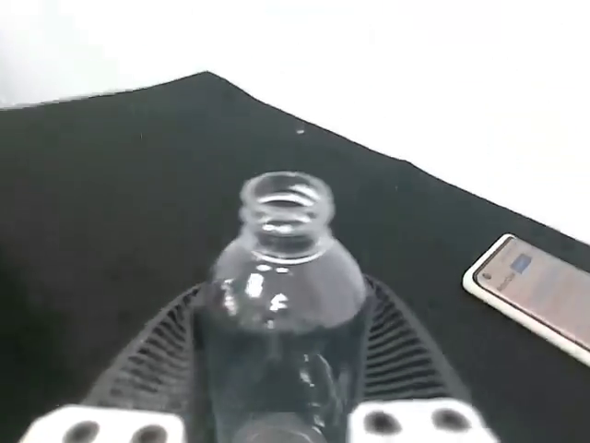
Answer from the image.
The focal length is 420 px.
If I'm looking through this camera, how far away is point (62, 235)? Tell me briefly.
Point (62, 235) lies at roughly 23 centimeters from the camera.
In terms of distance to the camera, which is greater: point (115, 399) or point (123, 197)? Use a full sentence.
Of the pair point (115, 399) and point (123, 197), the one farther out is point (123, 197).
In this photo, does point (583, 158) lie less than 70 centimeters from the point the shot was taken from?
yes
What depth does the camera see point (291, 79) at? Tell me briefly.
The photo places point (291, 79) at a depth of 46 centimeters.
